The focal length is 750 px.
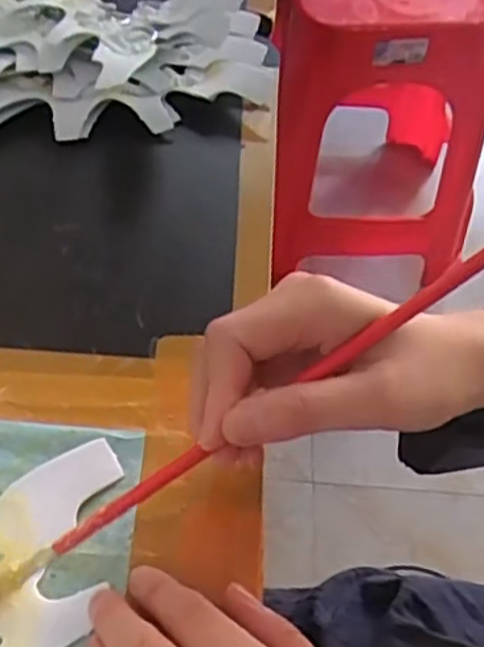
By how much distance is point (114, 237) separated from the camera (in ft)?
1.425

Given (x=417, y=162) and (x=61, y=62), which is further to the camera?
(x=417, y=162)

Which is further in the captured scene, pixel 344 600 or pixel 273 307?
pixel 344 600

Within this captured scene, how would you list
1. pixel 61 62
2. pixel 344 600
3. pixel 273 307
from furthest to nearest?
pixel 344 600
pixel 61 62
pixel 273 307

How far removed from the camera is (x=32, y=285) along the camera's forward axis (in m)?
0.404

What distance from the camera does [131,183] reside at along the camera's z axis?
1.498 ft

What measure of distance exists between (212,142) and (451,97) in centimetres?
86.2

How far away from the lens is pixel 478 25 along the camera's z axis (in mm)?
1122

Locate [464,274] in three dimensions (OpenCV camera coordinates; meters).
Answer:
(0.080, -0.018, 0.281)

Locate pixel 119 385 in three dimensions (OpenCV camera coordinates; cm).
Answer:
(-6.0, 3.0, 36.3)

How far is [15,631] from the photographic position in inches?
11.31

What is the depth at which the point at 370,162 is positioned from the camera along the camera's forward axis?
1616 mm

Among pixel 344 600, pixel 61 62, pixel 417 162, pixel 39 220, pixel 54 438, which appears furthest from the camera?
pixel 417 162

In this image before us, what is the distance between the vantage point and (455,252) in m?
1.419

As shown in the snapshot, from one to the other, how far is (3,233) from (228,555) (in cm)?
22.5

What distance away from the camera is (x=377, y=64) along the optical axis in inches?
43.66

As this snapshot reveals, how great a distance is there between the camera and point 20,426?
346mm

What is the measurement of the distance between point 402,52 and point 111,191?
0.781m

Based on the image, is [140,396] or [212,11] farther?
[212,11]

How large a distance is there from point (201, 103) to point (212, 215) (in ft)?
0.279

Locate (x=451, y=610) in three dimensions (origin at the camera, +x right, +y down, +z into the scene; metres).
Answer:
(0.138, 0.191, 0.512)

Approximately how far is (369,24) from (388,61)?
0.059m

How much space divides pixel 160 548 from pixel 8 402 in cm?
10.5
